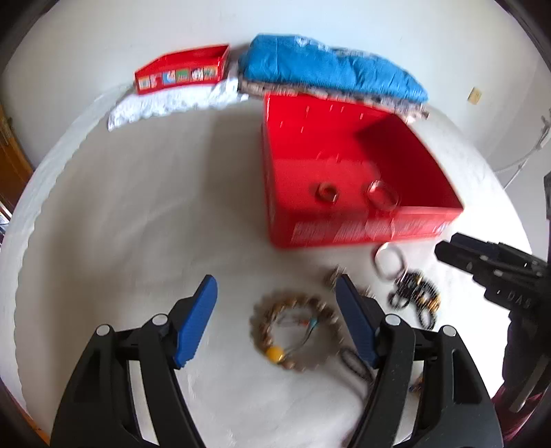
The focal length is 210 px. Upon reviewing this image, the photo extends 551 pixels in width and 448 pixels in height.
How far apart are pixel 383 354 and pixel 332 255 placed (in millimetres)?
167

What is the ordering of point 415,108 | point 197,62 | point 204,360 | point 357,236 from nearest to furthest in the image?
point 204,360
point 357,236
point 197,62
point 415,108

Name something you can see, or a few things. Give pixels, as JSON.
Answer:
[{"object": "beaded bracelet", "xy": [296, 332]}]

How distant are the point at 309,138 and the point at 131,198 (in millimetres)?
291

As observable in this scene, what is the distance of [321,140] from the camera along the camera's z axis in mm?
332

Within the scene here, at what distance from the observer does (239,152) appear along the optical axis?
0.964ft

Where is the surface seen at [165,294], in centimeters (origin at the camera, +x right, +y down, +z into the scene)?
(-10.9, 6.7, 18.0)

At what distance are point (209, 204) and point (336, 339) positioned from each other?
200mm

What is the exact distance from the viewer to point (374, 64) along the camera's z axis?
36.3 cm

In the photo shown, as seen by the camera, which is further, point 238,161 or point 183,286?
point 238,161

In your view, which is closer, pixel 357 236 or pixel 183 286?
pixel 183 286

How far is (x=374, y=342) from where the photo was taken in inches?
2.43

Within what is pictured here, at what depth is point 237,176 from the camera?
0.267 meters

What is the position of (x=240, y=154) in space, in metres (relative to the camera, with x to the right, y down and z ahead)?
(-0.053, -0.104, 0.291)

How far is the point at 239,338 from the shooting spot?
168 millimetres

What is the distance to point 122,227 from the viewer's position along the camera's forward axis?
0.212 metres

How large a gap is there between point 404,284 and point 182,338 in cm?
23.0

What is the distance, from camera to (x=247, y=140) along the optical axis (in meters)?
0.310
